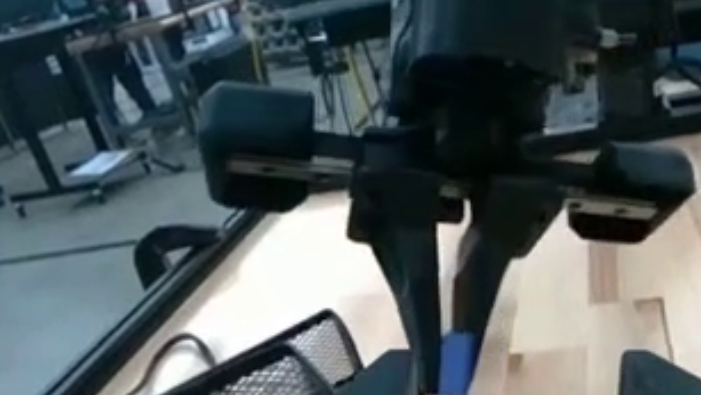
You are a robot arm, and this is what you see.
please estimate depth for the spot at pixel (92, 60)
154.1 inches
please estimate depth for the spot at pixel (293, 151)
10.8 inches
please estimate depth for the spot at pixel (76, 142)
165.7 inches
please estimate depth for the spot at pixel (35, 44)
149.4 inches
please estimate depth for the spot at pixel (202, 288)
23.9 inches
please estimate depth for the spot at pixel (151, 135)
162.0 inches
